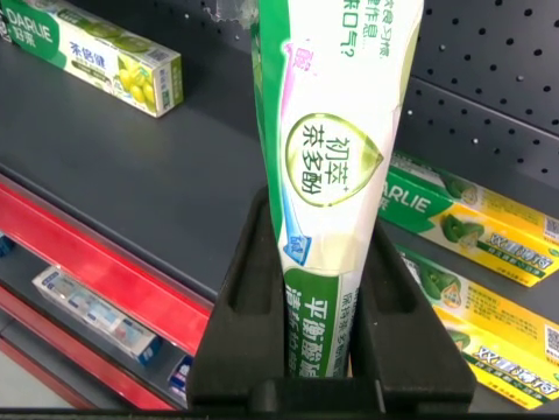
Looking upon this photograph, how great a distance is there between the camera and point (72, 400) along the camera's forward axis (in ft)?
3.195

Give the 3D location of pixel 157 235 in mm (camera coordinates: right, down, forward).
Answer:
(-90, 19, 282)

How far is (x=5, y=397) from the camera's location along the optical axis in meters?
1.005

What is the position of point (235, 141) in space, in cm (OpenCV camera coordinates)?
(-4.2, -6.4, 36.2)

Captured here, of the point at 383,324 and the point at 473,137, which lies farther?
the point at 473,137

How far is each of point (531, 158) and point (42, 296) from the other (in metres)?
0.763

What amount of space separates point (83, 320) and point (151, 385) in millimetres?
156

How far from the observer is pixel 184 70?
1.390 ft

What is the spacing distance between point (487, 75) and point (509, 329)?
24.8 centimetres

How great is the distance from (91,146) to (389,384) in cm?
33.4

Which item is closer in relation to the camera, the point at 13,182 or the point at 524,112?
the point at 13,182

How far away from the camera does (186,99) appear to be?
39.1cm

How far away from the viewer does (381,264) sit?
94 millimetres

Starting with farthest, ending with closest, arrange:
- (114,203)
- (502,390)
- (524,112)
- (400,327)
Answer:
(524,112) → (114,203) → (502,390) → (400,327)

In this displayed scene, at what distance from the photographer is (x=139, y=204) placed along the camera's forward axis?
0.978 feet

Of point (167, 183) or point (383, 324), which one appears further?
point (167, 183)

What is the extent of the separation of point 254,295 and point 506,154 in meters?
0.403

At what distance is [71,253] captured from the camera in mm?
283

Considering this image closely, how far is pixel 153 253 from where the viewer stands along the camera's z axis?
27.2 centimetres

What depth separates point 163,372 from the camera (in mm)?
599

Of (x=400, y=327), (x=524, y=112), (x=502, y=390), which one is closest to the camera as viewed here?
(x=400, y=327)

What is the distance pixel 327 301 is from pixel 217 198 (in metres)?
0.244

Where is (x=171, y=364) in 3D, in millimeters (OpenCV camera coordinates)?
(-173, 248, 609)
